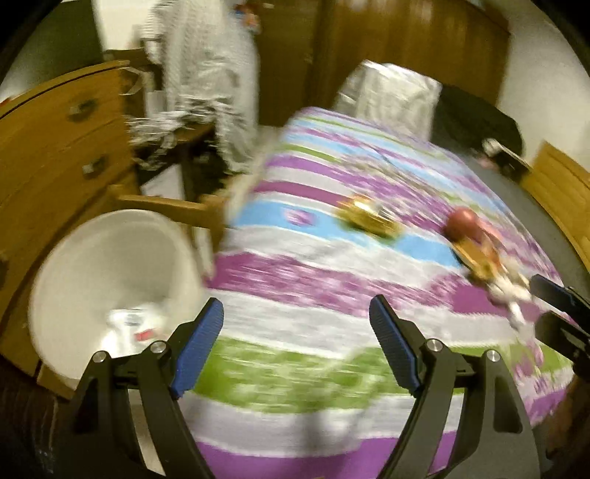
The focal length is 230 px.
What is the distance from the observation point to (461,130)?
1257 mm

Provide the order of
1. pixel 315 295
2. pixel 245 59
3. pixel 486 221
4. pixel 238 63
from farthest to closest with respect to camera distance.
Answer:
pixel 245 59, pixel 238 63, pixel 486 221, pixel 315 295

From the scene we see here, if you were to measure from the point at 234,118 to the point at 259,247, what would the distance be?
3.860 ft

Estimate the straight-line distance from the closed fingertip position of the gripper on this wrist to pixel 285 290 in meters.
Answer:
0.093

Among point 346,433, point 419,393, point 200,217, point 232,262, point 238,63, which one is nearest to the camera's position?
point 419,393

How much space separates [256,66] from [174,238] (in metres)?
2.067

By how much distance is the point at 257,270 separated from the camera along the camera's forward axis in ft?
0.775

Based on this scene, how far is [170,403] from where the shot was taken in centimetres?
4.4

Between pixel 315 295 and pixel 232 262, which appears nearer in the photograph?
pixel 315 295

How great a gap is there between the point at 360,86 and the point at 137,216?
165.5cm

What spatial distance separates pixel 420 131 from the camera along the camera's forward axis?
1306mm

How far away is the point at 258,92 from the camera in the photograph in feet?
6.677

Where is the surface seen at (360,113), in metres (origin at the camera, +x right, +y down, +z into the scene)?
(0.431, -0.888, 1.314)

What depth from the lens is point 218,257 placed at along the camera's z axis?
0.262 m

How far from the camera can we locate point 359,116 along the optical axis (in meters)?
1.324

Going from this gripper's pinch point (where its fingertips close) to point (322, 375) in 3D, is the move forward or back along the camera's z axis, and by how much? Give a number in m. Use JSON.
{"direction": "forward", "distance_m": 0.028}

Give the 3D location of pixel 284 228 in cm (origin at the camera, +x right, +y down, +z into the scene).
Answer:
(-1.6, -2.0, 29.5)

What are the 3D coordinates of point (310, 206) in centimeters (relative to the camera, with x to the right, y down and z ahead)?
(2.0, -5.8, 34.2)

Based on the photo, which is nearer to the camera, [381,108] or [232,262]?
[232,262]

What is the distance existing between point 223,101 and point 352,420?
4.395ft

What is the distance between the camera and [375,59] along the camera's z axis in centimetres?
135.9

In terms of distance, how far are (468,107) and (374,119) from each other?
0.911 metres

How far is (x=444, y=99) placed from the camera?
127.4 cm

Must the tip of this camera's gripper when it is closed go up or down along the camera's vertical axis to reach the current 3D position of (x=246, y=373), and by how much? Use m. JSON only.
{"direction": "down", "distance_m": 0.066}

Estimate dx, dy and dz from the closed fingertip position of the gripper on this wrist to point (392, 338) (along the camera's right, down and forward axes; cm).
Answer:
(4.0, 0.4, -4.8)

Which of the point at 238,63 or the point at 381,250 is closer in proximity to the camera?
the point at 381,250

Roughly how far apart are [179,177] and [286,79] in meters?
1.850
